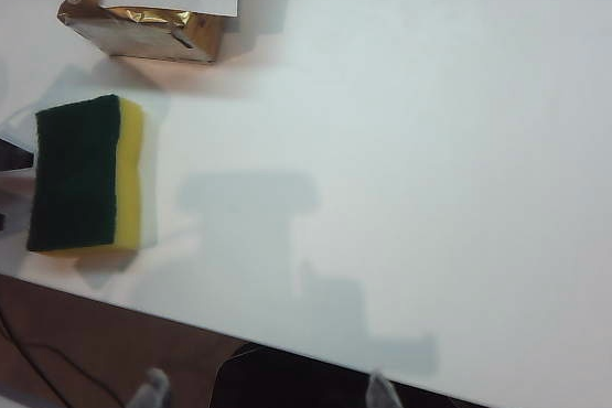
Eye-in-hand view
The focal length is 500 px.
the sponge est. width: 0.071 meters.
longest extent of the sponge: 0.104 meters.
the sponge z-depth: 0.335 meters.
